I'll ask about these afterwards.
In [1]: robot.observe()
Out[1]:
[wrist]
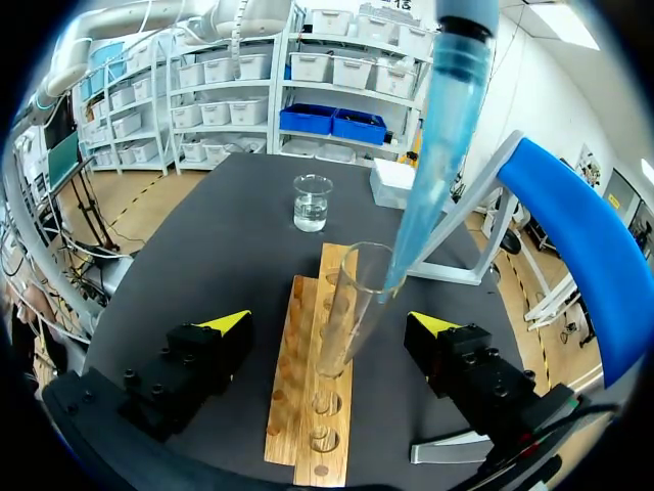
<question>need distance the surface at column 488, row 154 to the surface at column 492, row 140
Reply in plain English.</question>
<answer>I get 0.19 m.</answer>
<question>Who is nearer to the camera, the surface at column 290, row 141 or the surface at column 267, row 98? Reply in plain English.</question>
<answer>It's the surface at column 267, row 98.</answer>
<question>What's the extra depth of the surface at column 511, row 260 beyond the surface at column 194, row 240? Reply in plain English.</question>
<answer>Looks like 1.34 m.</answer>
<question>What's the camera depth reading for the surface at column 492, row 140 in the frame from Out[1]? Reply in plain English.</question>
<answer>The depth is 1.83 m.</answer>
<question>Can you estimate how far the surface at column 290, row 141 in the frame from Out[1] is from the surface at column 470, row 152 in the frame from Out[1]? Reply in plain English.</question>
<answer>It comes to 2.03 m.</answer>
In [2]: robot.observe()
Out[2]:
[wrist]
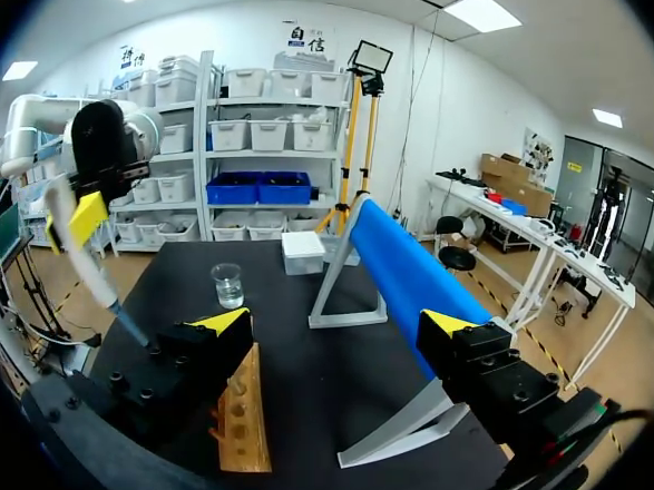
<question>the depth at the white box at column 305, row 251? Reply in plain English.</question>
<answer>I'd say 0.60 m.</answer>
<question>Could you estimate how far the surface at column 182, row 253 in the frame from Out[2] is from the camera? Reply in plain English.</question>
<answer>About 0.65 m from the camera.</answer>
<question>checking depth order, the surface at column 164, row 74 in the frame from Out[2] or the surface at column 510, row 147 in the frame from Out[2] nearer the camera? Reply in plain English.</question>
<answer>The surface at column 164, row 74 in the frame from Out[2] sits closer.</answer>
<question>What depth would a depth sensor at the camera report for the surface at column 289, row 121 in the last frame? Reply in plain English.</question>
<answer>1.51 m or so.</answer>
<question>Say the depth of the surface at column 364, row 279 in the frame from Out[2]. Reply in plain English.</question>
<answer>0.61 m.</answer>
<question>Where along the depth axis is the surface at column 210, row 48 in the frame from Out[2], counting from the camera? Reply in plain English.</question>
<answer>The camera is 1.48 m from the surface at column 210, row 48 in the frame from Out[2].</answer>
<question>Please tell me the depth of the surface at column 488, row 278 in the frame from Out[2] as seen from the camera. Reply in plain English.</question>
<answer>1.99 m or so.</answer>
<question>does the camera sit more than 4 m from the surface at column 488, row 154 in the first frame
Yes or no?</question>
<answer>No</answer>
